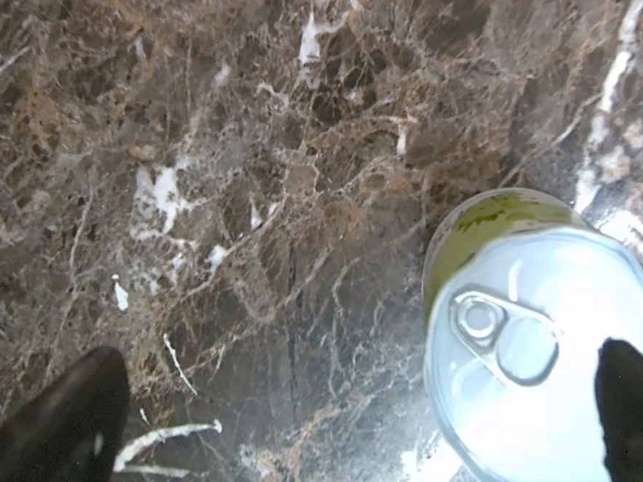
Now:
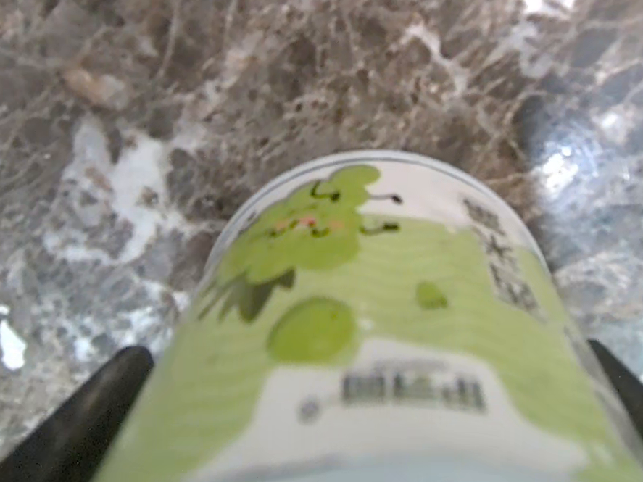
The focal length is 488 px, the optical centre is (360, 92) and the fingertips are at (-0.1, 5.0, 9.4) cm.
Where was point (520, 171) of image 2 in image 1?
[324, 131]
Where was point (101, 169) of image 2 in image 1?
[149, 189]
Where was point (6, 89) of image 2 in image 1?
[107, 165]
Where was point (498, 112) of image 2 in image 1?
[305, 108]
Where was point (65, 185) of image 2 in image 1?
[135, 201]
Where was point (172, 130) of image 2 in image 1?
[175, 161]
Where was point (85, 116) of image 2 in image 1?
[139, 166]
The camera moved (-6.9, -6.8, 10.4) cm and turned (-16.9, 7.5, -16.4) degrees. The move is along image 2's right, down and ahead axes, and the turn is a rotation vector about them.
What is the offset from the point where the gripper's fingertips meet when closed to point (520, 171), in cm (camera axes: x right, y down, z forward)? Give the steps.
Same point in image 1: (324, 131)
Lens distortion: small
With the camera's turn undone = (324, 131) rotated by (16.9, -7.5, 16.4) degrees = (269, -35)
Disparity in x = 269 − 520 = -251 px
Pixels from centre = 269 − 360 = -91 px
Depth = (focal length × move right − pixels from centre × move ahead) / disparity = (488 × (-6.9) − (-91) × 10.4) / (-251) = (-3367.2 − (-946.4)) / (-251) = -2420.8 / (-251) = 9.6 cm
Right of the camera = (x − centre x) × depth / focal length = (520 − 360) × 9.6 / 488 = 3.1 cm
Down from the camera = (y − centre y) × depth / focal length = (171 − 92) × 9.6 / 488 = 1.6 cm
Offset = (right, down, depth) − fingertips = (3.1, 1.6, 9.6) − (-0.1, 5.0, 9.4) = (3.2, -3.4, 0.2) cm
Between the fingers? no
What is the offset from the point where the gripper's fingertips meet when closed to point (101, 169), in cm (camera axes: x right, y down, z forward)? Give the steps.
Same point in image 1: (149, 189)
Lens distortion: small
With the camera's turn undone = (149, 189) rotated by (16.9, -7.5, 16.4) degrees = (68, -31)
Disparity in y = -31 − 169 = -200 px
Pixels from centre = -31 − 92 = -123 px
Depth = (focal length × move down − pixels from centre × move ahead) / disparity = (488 × (-6.8) − (-123) × 10.4) / (-200) = (-3318.4 − (-1279.2)) / (-200) = -2039.2 / (-200) = 10.2 cm
Right of the camera = (x − centre x) × depth / focal length = (101 − 360) × 10.2 / 488 = -5.4 cm
Down from the camera = (y − centre y) × depth / focal length = (169 − 92) × 10.2 / 488 = 1.6 cm
Offset = (right, down, depth) − fingertips = (-5.4, 1.6, 10.2) − (-0.1, 5.0, 9.4) = (-5.3, -3.4, 0.8) cm
Between the fingers? no
